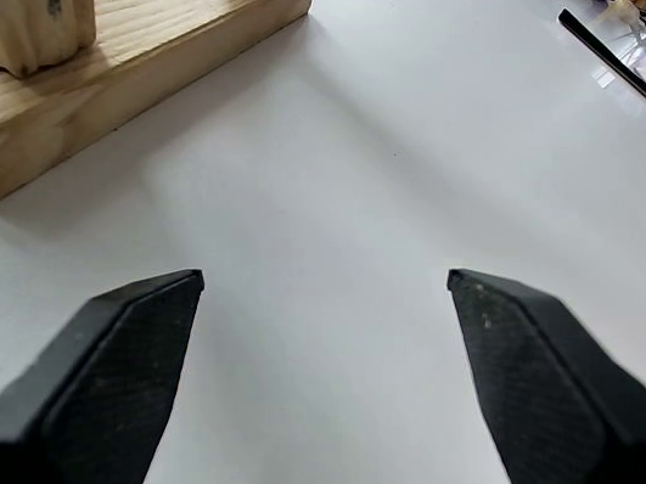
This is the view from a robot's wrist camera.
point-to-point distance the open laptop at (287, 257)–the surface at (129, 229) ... Open laptop not visible.
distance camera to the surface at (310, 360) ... 138 millimeters.
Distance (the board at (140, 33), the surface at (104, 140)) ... 44 millimeters.
